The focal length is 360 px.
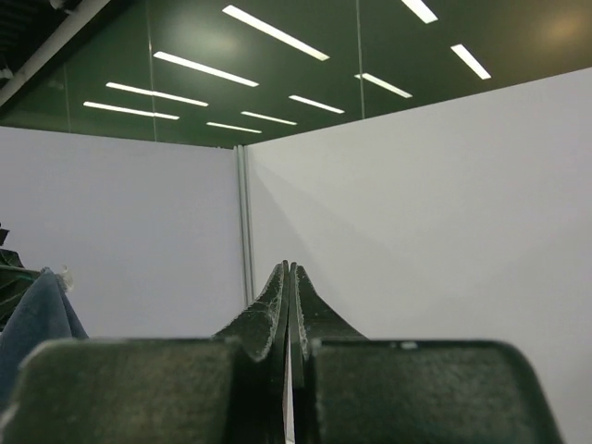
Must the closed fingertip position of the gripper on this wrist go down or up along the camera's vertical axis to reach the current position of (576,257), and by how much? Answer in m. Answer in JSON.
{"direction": "down", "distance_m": 0.041}

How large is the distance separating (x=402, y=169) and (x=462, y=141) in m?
0.139

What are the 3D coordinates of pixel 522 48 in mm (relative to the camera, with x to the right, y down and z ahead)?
(622, -477, 977)

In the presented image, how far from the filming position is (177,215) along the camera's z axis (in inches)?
40.18

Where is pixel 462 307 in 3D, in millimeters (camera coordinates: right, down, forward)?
(356, 180, 764)

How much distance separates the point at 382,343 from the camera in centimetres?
3.5

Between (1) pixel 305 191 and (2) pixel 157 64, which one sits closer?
(1) pixel 305 191

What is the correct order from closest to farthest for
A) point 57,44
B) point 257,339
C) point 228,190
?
point 257,339, point 228,190, point 57,44

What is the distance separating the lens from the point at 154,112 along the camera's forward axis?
2.348m

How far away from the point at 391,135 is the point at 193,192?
57.9 centimetres

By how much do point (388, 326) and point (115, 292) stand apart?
68.0 centimetres

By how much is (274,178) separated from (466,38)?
70.9cm

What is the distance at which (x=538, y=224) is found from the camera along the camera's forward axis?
2.183ft

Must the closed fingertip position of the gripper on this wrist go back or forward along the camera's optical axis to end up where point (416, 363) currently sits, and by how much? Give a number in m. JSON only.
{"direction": "back", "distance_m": 0.116}

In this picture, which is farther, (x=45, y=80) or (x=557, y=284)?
(x=45, y=80)

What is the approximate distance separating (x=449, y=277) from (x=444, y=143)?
28.9 centimetres

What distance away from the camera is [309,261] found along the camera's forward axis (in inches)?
40.86

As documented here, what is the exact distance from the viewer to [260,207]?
1157 mm

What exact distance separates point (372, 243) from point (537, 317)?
371mm

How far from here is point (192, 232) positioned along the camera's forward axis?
1.058 meters

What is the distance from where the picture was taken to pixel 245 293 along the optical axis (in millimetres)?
1203

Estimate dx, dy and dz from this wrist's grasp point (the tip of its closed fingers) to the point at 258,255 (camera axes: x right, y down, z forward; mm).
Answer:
(-115, 86, 1027)

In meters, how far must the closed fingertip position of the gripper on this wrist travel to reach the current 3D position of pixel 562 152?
0.697

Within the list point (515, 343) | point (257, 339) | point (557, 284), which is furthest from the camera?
point (515, 343)

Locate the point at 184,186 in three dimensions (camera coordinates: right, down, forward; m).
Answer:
(-0.316, -0.105, 1.039)

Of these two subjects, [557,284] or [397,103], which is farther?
[397,103]

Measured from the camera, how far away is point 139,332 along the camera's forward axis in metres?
0.938
